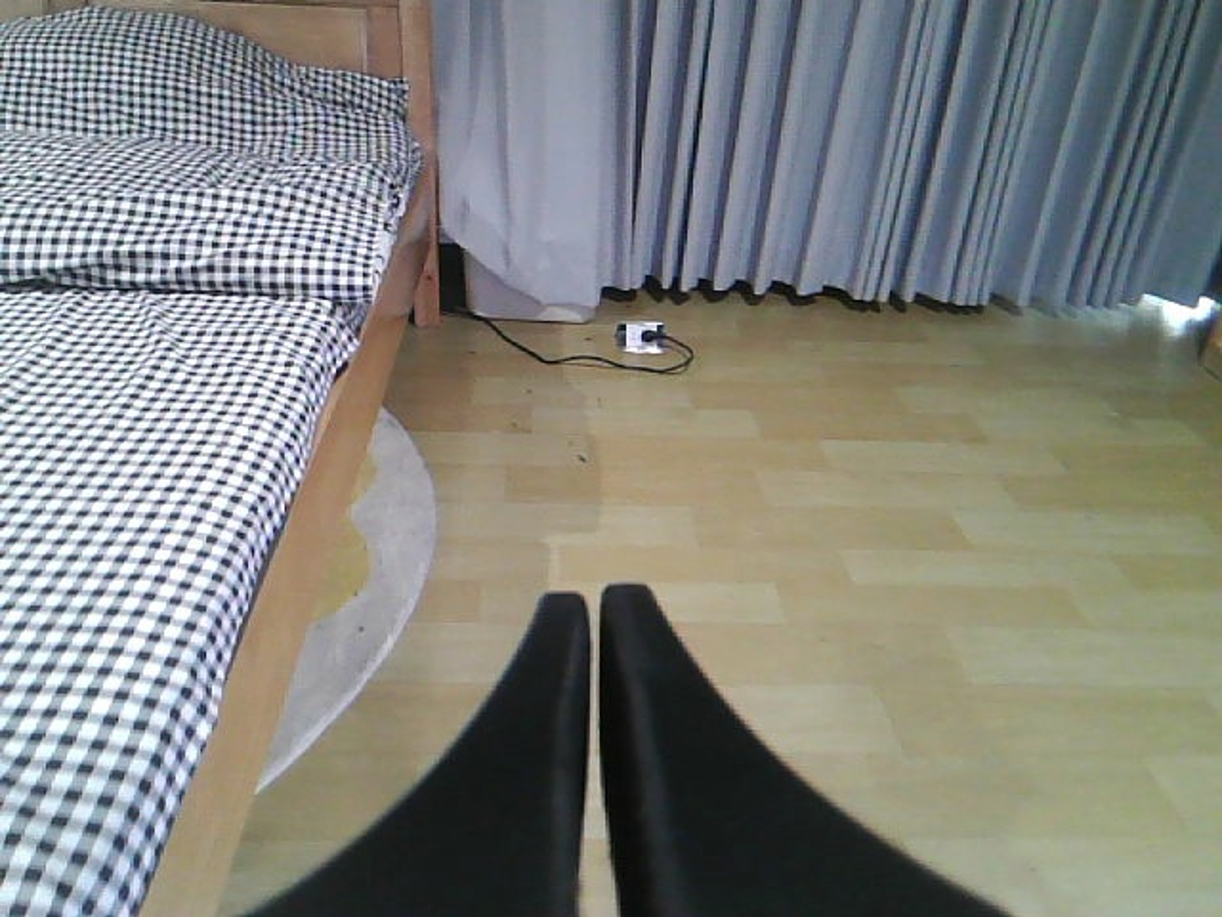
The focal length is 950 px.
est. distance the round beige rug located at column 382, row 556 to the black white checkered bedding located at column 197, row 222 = 598 mm
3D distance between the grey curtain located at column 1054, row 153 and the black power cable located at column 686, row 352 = 1075 mm
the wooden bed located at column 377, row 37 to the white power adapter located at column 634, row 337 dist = 895 mm
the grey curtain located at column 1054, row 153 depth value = 2434 mm
